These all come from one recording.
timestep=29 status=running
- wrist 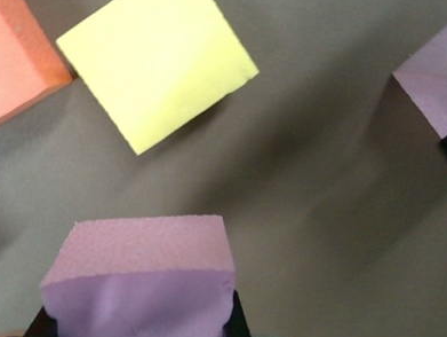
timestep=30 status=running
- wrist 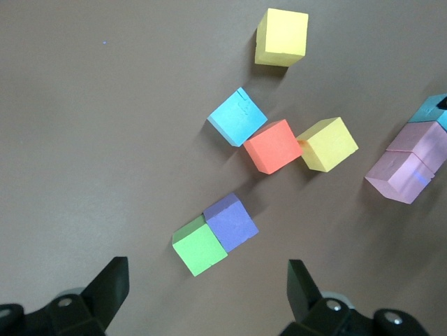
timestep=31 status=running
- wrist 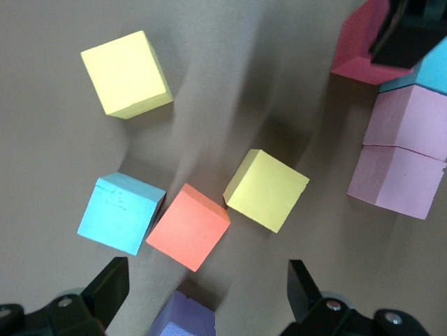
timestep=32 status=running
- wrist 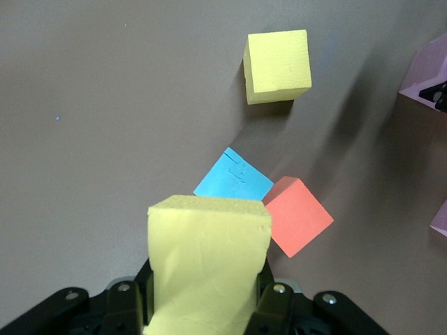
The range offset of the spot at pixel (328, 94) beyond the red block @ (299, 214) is 0.056 m.
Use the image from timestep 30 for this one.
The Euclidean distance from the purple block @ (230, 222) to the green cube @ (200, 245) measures 0.055 m.
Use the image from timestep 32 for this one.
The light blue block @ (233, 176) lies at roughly 0.278 m from the camera.
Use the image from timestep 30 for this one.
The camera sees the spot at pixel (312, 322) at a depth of 0.094 m.
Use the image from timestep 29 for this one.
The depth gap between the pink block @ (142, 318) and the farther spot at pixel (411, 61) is 0.127 m.
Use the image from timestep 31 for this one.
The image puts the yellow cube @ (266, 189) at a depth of 0.269 m.
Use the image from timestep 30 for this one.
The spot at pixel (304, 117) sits 0.462 m from the camera.
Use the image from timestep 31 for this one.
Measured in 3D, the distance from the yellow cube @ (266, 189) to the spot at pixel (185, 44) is 0.186 m.
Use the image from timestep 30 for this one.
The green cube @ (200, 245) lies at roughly 0.397 m from the camera.
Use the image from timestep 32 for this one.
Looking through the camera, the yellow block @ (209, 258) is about 0.126 m away.
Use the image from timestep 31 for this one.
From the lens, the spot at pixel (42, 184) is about 0.313 m away.
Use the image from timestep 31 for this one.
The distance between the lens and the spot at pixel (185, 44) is 0.306 m.
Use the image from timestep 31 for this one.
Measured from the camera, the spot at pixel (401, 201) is 0.279 m away.
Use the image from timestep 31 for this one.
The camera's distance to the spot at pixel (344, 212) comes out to 0.339 m.
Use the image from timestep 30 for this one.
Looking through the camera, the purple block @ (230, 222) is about 0.400 m away.
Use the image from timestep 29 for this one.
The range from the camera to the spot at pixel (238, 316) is 0.137 m.
